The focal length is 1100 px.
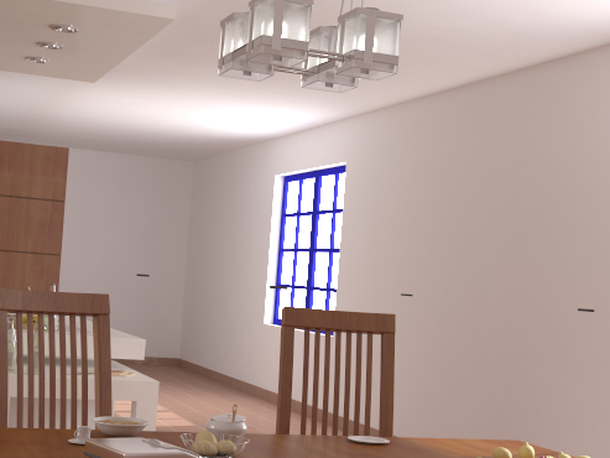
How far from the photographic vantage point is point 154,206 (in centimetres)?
1321

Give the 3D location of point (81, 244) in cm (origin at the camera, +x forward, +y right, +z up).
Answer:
(1288, -264, -18)

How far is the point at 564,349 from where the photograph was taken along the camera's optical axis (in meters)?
5.95

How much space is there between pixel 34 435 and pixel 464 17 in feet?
12.1

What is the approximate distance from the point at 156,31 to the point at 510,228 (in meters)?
2.41

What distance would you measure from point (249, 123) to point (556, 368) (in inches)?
177

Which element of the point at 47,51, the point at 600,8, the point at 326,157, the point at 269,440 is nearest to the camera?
the point at 269,440

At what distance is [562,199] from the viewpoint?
6.12 m

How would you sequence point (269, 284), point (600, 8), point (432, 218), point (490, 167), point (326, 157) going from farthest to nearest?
point (269, 284) → point (326, 157) → point (432, 218) → point (490, 167) → point (600, 8)

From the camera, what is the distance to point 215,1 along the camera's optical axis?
18.2ft

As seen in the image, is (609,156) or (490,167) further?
(490,167)

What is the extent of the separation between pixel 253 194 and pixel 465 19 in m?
5.83

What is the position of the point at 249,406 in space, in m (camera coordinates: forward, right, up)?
(9.65, -0.49, -1.57)

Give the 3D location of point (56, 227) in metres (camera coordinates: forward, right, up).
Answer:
(8.13, -1.85, 0.01)

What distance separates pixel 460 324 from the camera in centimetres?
702

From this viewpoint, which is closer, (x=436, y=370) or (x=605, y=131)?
(x=605, y=131)

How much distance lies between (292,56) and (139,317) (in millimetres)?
11164

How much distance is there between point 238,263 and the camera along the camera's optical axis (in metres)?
11.4

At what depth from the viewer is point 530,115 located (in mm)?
6507

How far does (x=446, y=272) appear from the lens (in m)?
7.27

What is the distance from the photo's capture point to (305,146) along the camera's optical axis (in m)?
9.91

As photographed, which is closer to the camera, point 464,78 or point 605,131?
point 605,131

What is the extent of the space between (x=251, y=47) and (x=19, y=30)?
3.97 metres
